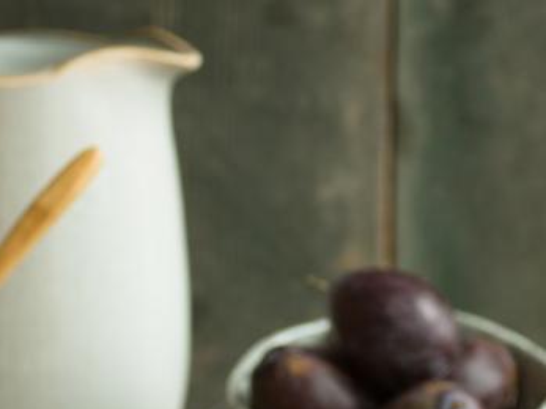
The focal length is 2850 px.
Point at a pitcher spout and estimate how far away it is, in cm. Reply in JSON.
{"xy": [167, 49], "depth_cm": 129.6}
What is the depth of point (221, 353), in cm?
156.0
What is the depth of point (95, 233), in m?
1.280
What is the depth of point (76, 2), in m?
1.427
